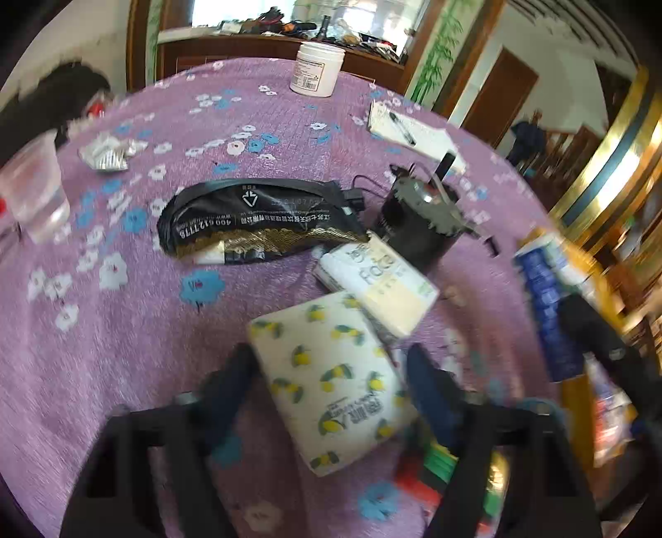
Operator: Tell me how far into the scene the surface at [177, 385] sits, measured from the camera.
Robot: 10.2 cm
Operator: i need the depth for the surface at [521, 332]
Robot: 18.4 cm
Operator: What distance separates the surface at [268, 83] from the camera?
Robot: 38.1 cm
